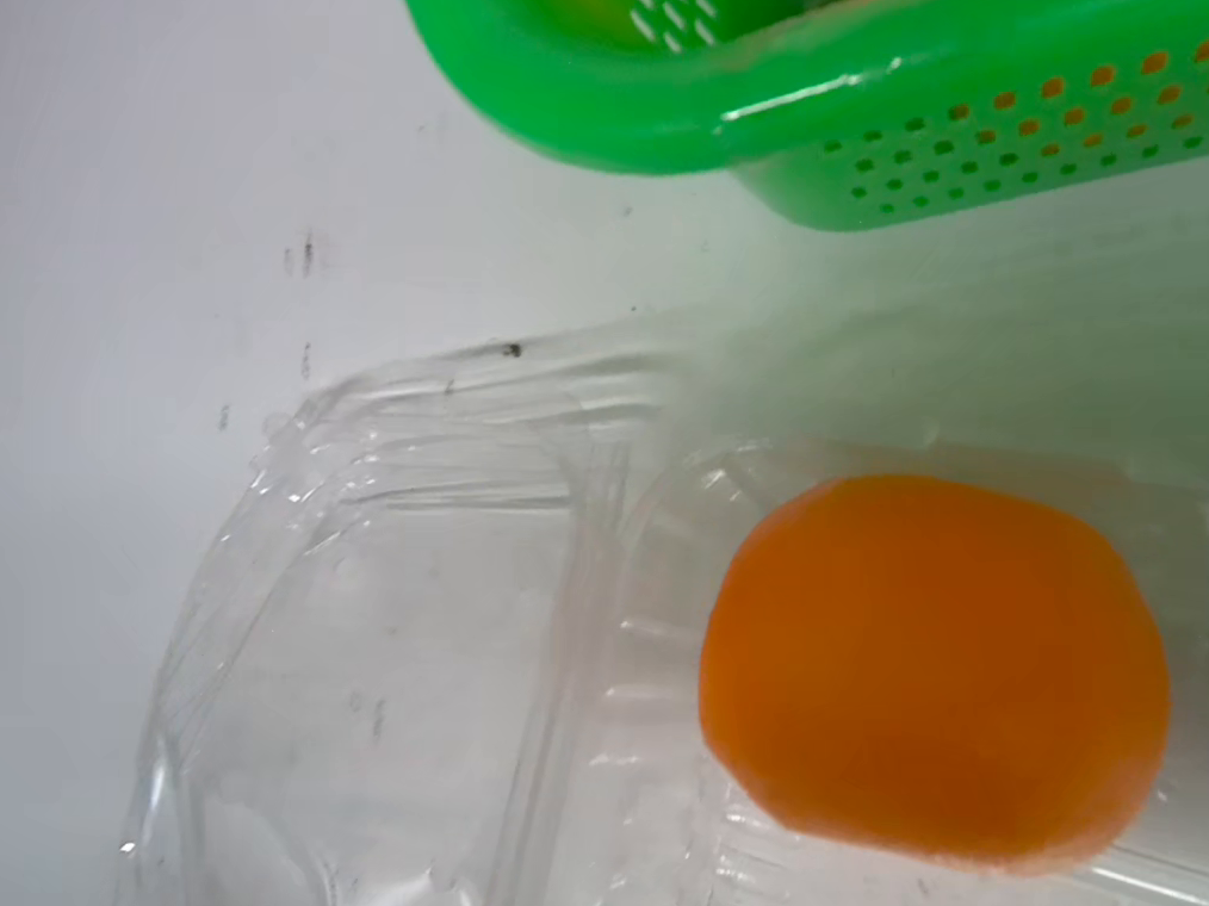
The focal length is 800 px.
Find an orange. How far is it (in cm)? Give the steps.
Location: (937, 684)
Edge pixels: (709, 623), (1167, 715)
Apparent size = sqrt((1167 - 709)^2 + (715 - 623)^2) = 467 px
True size: about 7.1 cm
Depth = focal length * true size / apparent size = 800 * 7.1 / 467 = 12.2 cm
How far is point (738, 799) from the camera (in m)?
0.193
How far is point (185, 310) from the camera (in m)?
0.299
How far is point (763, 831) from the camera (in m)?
0.189
